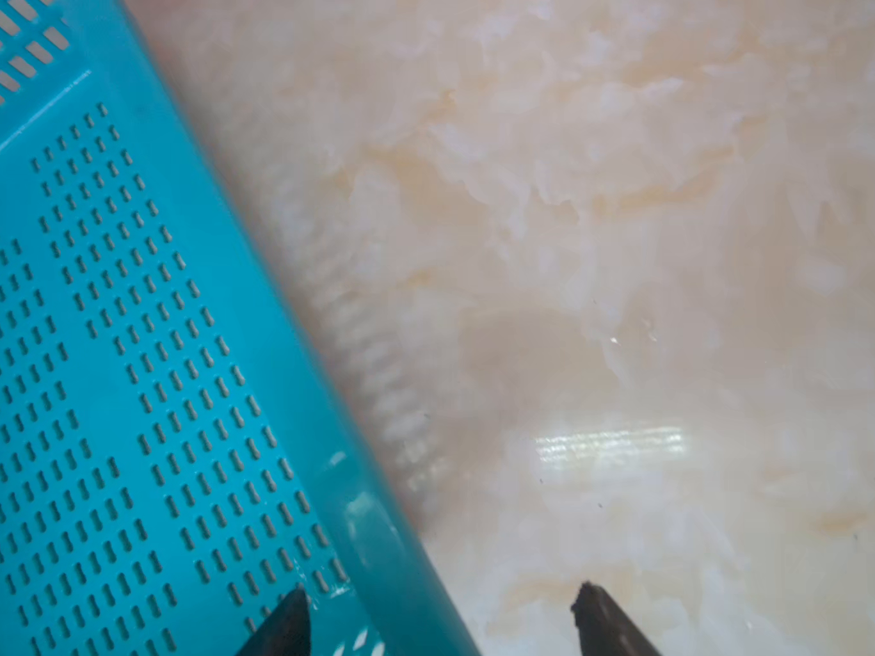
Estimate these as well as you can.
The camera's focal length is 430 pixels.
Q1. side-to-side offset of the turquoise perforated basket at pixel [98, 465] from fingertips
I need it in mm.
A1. Approximately 159 mm to the left.

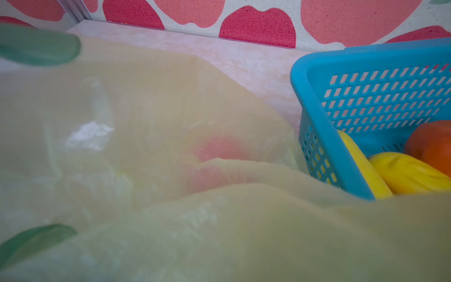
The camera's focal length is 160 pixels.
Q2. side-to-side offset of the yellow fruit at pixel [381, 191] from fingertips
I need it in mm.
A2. Approximately 135 mm to the right.

